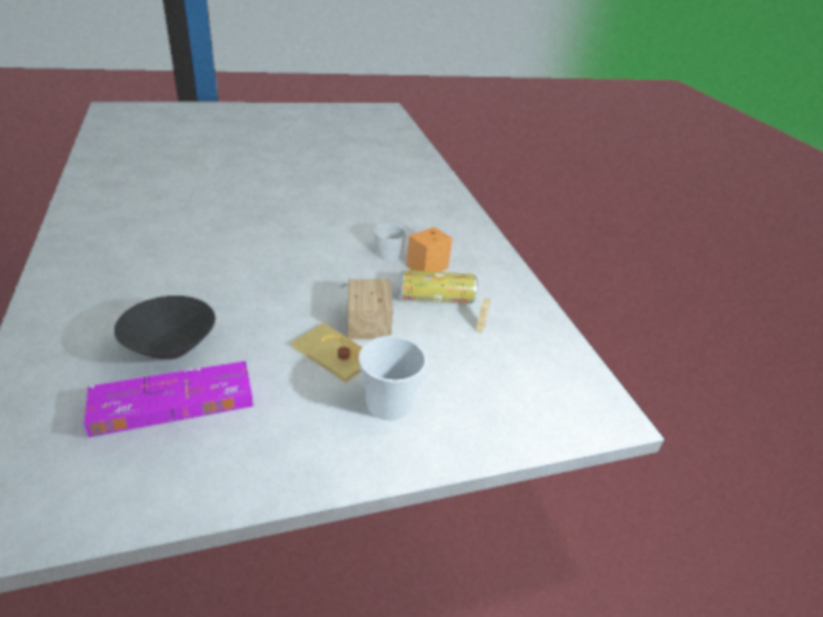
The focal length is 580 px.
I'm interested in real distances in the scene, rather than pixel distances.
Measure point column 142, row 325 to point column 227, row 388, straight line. 7.6in.
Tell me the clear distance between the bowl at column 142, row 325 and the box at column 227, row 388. 1.0in.
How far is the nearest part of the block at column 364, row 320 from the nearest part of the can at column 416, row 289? 0.8in.
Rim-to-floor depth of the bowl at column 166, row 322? 1.7in.
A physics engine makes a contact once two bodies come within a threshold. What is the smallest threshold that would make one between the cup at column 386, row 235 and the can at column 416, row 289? 3.5in.
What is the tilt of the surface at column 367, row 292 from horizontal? 1 degree.
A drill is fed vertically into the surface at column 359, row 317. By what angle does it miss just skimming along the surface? 2 degrees.
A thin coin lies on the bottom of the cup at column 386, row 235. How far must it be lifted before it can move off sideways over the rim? 1.7in.
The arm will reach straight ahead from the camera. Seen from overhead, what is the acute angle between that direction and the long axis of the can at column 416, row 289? 85 degrees.
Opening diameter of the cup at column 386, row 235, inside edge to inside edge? 2.2in.
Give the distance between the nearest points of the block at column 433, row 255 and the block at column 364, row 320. 4.5in.
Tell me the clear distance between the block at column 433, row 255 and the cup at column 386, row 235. 0.8in.
